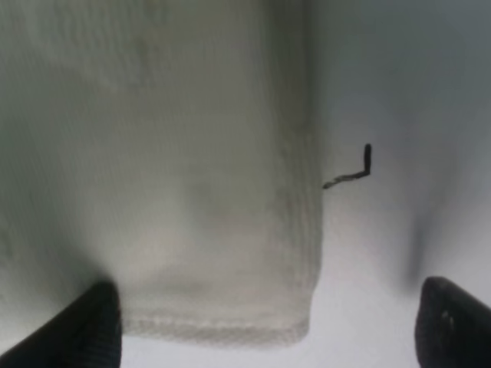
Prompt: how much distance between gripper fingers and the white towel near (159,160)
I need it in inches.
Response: 1.8in.

